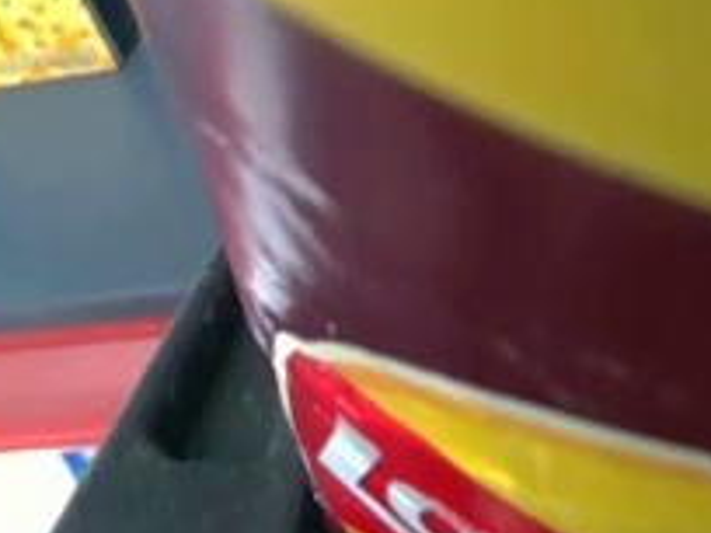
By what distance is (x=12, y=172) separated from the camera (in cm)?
40.7

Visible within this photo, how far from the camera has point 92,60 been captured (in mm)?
422

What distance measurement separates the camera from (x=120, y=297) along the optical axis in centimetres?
35.9

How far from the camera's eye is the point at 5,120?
0.426m

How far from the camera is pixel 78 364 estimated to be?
0.360 m

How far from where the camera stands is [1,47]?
419 millimetres

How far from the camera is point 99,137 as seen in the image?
409 mm
